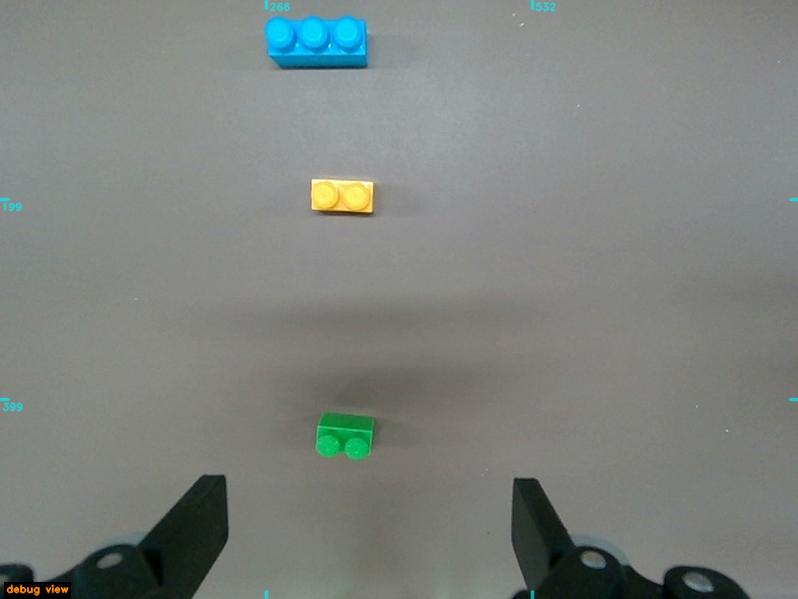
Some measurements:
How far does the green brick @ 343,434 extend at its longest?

Approximately 2.5 inches

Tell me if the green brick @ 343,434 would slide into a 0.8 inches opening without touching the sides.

No

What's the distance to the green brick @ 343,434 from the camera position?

Approximately 21.4 inches

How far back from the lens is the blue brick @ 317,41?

Approximately 17.7 inches

